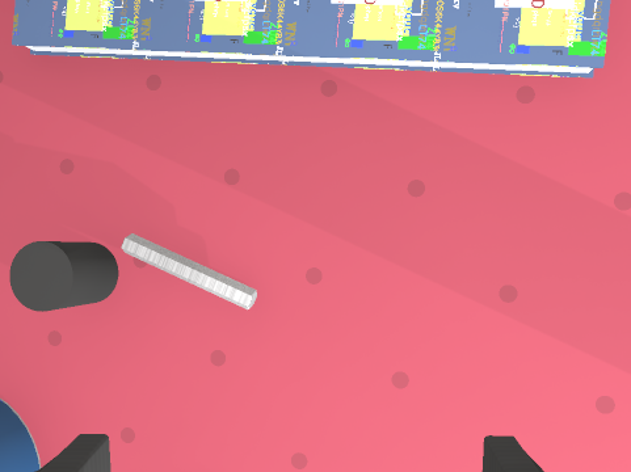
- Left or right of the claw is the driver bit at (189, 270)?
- left
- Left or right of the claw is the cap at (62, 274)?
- left
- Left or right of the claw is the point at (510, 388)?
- right
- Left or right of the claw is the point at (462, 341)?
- right
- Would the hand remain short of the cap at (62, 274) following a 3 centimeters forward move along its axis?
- yep
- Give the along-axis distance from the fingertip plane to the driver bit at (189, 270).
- around 0.086 meters
